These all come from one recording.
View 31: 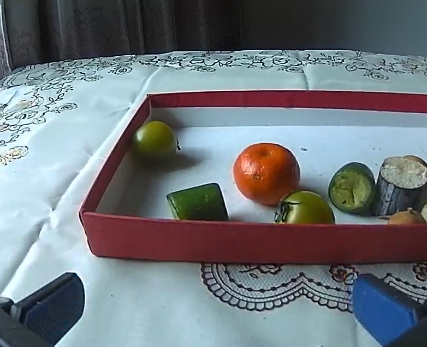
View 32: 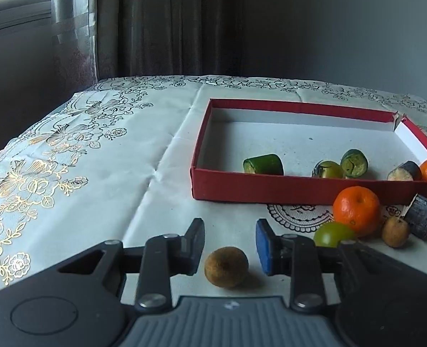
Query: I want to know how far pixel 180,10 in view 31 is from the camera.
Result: Estimated at 112.9 cm.
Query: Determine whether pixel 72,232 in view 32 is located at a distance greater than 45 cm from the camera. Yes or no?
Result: No.
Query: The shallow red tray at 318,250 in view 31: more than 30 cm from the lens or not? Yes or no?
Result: No.
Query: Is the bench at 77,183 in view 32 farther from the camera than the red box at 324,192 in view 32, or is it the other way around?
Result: I think the bench.
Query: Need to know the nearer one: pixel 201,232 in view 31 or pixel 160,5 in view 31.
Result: Looks like pixel 201,232 in view 31.
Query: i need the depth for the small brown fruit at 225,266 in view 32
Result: Around 15.5 cm.
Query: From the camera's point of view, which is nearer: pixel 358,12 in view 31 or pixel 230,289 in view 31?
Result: Looks like pixel 230,289 in view 31.
